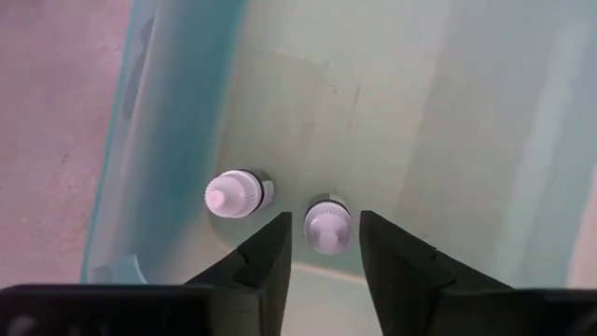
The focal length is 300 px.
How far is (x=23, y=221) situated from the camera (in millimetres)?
150

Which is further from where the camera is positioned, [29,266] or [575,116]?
[29,266]

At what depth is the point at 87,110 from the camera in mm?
147

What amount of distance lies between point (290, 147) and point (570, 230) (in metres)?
0.13

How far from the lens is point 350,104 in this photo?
0.447 feet

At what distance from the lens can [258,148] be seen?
0.14 m

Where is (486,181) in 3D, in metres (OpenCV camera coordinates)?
(0.082, 0.005, 0.132)

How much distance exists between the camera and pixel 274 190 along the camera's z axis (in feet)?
0.46

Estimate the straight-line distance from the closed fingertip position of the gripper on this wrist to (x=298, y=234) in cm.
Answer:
3.4

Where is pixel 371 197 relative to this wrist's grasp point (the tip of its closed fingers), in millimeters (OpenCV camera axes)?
(22, -7, 27)

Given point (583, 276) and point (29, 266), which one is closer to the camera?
point (583, 276)

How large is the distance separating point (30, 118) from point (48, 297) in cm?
16.1

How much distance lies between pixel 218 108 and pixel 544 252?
159 mm

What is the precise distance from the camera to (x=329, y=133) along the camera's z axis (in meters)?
0.14

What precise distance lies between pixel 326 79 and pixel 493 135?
0.08 meters

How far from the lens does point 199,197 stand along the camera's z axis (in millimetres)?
143

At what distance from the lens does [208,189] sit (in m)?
0.10

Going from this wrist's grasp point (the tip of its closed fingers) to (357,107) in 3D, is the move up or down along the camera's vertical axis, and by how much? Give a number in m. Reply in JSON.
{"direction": "up", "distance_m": 0.047}

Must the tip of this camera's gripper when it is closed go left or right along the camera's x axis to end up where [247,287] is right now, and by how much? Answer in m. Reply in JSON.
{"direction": "left", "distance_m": 0.020}

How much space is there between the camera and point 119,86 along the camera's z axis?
14.5cm

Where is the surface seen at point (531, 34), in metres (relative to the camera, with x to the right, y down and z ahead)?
(0.100, -0.059, 0.130)

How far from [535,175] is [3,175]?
0.832 feet

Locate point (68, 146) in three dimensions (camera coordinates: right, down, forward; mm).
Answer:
(-115, -12, 148)
